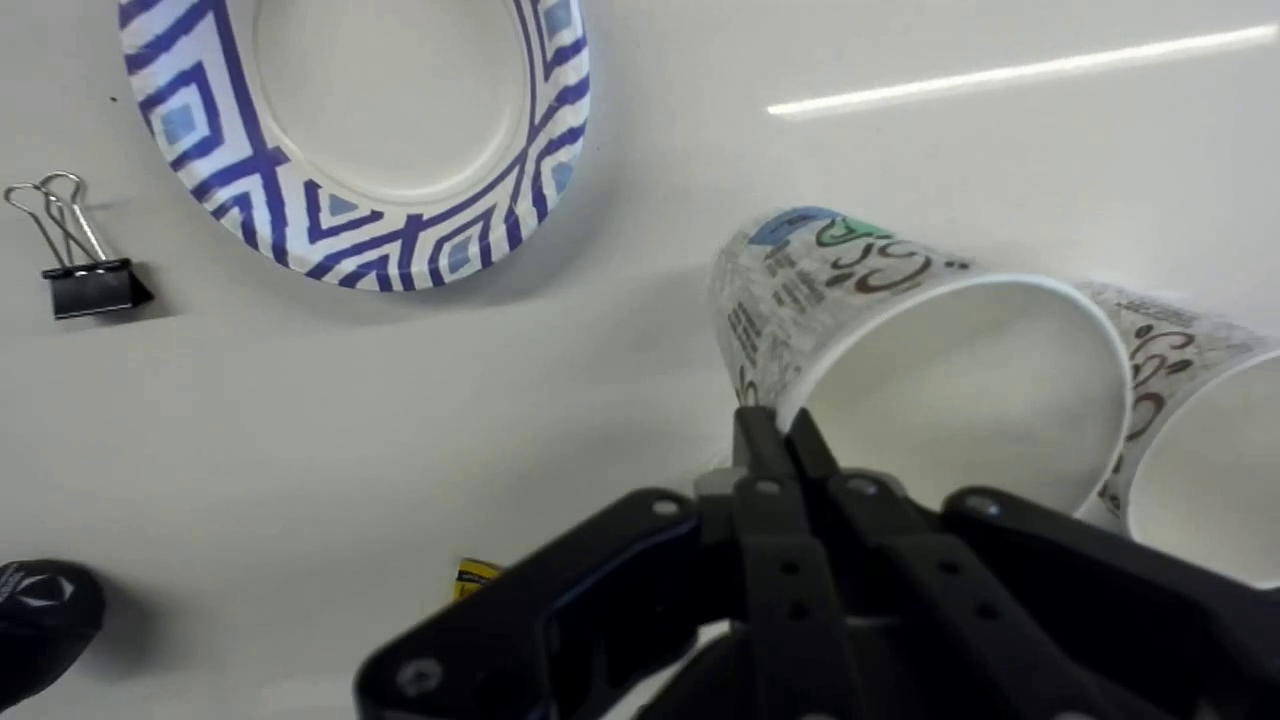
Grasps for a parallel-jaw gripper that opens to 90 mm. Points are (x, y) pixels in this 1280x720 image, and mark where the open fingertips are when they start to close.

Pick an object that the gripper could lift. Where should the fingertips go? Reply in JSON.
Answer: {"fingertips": [[82, 237], [124, 326]]}

